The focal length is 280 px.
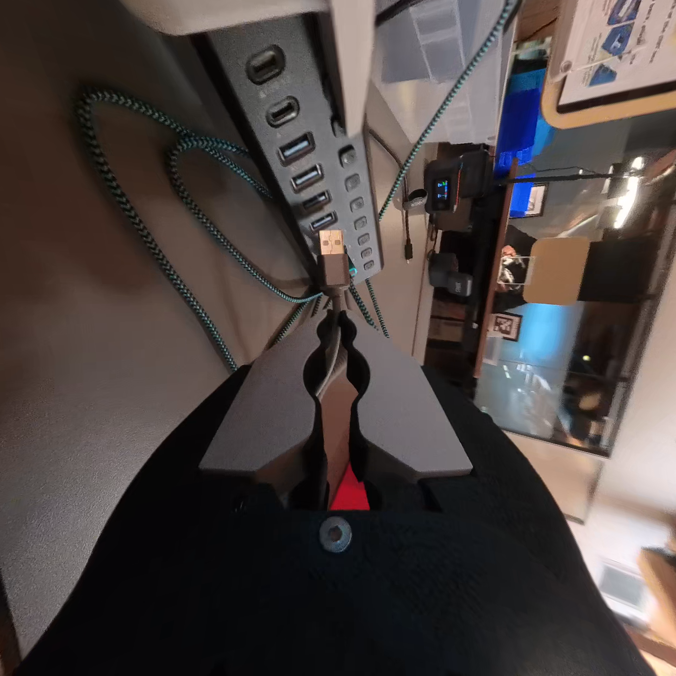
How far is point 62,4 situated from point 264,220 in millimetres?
93

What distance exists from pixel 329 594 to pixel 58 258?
4.52 inches

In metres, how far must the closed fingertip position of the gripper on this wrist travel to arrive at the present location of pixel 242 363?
0.06

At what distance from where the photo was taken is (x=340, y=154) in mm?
122

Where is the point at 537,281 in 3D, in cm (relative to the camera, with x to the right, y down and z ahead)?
(107.2, -30.4, 152.7)

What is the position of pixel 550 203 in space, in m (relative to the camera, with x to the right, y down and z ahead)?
(2.370, -1.498, 3.164)

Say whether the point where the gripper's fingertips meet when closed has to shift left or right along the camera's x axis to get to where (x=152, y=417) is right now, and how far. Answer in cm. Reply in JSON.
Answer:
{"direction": "left", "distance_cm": 7.9}

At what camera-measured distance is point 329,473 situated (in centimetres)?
30.9

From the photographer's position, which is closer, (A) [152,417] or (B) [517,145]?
(A) [152,417]

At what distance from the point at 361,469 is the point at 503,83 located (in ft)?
1.44

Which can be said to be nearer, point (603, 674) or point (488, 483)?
point (603, 674)

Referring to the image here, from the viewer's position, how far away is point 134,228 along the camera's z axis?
0.10 m

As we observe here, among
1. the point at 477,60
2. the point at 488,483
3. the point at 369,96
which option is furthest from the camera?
the point at 369,96

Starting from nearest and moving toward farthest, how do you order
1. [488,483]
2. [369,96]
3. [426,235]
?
[488,483] → [369,96] → [426,235]

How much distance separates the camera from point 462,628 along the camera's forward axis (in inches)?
1.58

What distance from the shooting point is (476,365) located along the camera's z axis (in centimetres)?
170.8

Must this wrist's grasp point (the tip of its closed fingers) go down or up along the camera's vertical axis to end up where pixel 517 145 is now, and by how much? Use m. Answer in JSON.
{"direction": "up", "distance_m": 1.016}

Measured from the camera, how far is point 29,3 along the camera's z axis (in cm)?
7.5

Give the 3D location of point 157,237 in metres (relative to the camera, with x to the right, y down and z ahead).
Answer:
(-0.071, -0.040, 0.112)

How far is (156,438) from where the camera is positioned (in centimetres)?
12.4

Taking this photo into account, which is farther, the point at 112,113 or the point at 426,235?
the point at 426,235

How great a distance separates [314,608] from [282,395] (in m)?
0.05

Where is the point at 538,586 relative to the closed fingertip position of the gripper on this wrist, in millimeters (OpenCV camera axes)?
(31, 52, -109)

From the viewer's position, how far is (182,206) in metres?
0.12

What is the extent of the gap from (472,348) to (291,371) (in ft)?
6.04

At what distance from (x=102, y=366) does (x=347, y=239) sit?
0.425ft

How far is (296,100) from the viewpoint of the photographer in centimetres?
9.9
